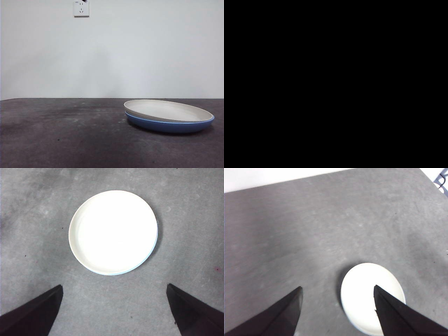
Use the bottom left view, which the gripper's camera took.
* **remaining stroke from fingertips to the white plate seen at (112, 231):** 27 centimetres
